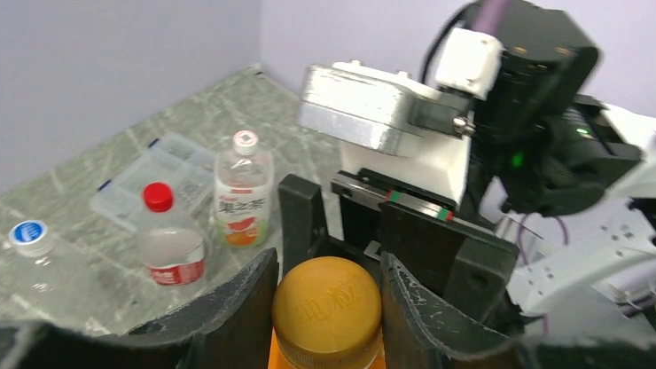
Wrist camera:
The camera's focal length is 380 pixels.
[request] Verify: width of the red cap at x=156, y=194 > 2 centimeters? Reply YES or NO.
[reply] YES
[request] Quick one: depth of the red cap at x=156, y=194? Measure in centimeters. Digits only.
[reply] 41.8
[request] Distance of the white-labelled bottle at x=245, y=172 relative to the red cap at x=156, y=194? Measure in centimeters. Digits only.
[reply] 12.9
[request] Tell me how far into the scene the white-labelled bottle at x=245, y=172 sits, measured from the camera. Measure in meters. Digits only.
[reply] 0.520
